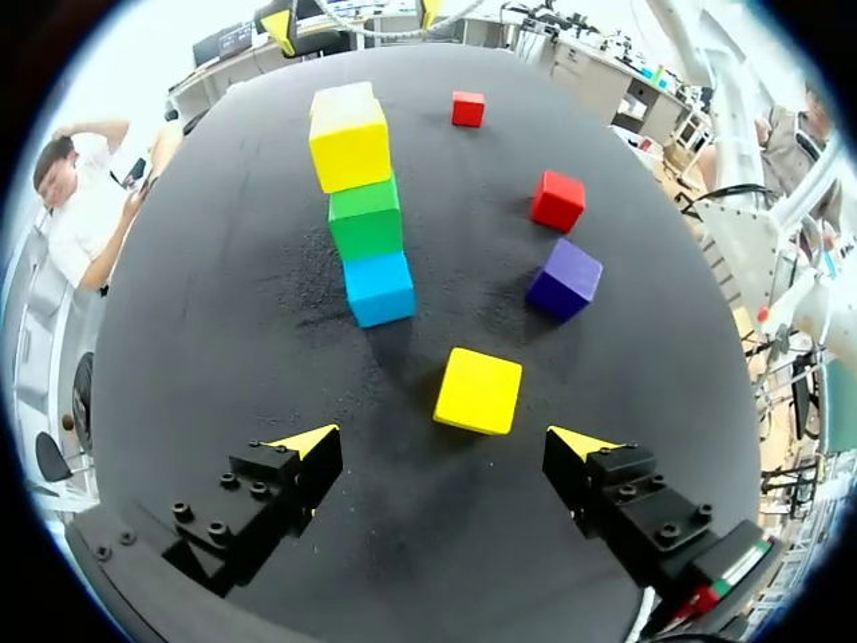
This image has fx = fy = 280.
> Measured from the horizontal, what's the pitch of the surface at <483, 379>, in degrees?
3
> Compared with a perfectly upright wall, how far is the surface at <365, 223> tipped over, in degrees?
5
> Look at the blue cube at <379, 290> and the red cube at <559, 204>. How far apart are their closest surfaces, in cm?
10.5
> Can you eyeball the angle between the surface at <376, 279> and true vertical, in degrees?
83
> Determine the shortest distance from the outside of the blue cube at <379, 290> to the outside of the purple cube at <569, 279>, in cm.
6.3
